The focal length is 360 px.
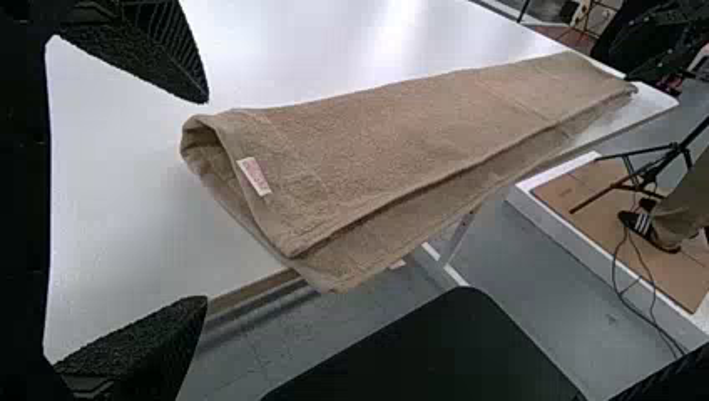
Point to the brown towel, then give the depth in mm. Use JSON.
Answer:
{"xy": [400, 132], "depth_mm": 358}

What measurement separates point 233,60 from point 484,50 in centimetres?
48.1

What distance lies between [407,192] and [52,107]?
28.6 centimetres

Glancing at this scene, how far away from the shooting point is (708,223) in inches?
59.82

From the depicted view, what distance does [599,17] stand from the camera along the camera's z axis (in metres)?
5.465

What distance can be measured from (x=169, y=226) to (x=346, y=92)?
0.257 m

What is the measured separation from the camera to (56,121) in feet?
0.886

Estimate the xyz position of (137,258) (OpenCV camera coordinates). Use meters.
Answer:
(-0.121, 0.033, 0.201)

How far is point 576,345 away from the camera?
4.079 feet

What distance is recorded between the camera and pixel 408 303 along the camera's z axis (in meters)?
1.198

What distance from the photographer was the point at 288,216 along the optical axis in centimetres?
23.7

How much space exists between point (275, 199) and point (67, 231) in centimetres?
11.8

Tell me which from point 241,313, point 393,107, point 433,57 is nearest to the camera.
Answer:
point 393,107

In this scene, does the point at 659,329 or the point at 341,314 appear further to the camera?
the point at 659,329

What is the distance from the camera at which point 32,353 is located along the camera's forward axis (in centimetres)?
8.4

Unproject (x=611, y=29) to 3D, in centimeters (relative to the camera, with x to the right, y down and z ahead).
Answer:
(304.6, -202.0, 425.6)

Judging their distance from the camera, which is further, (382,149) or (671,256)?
(671,256)

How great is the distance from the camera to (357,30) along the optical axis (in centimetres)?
59.2
